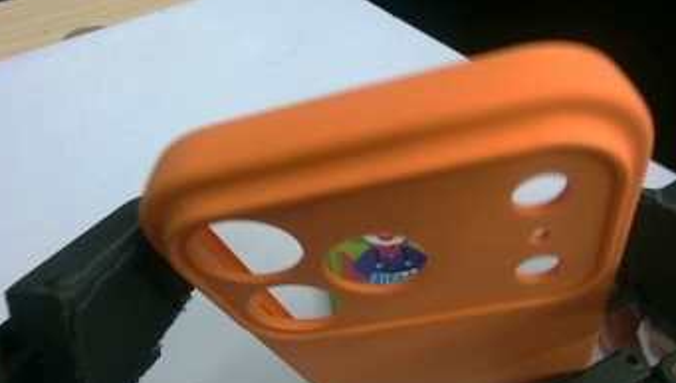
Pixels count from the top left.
(1) Need depth of the point at (228, 366) from the camera. Answer in millimetres. Just the number.
Solution: 200
(2) Need depth of the point at (512, 6) from the camera. Answer in millimetres. Just the number.
Solution: 634
(3) Need depth of the point at (62, 80) from the camera. Answer in millimetres. Just the number.
Solution: 288
(4) Need depth of the point at (100, 167) from the camera. Answer in millimetres. Just the number.
Solution: 251
